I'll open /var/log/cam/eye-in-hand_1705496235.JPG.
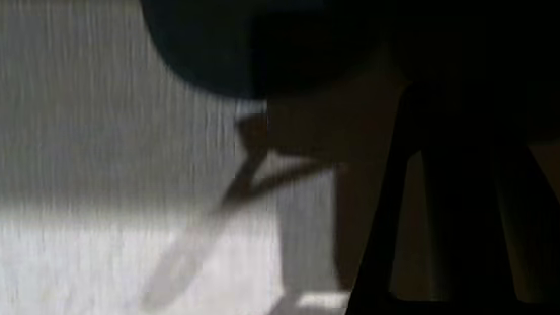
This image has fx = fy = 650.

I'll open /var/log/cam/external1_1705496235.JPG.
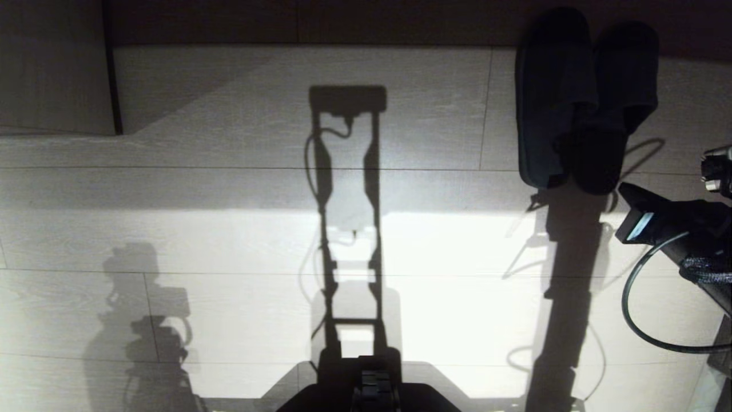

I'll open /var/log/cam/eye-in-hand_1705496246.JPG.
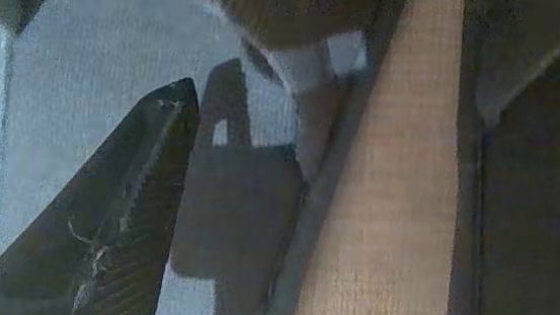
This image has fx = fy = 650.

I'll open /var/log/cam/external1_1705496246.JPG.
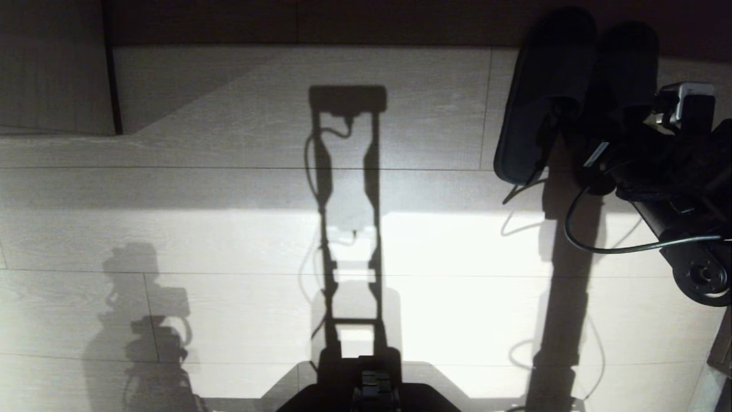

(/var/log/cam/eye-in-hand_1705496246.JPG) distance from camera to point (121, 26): 15 cm
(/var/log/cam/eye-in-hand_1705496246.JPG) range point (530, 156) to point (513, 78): 2 cm
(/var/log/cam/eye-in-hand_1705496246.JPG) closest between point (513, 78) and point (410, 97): point (513, 78)
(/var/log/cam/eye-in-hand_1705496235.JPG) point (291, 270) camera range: 24 cm
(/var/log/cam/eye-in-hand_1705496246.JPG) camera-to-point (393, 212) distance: 16 cm
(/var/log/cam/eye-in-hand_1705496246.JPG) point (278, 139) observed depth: 16 cm
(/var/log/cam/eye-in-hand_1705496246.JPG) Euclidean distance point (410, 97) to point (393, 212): 3 cm
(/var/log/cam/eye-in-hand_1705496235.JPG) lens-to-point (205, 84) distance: 22 cm
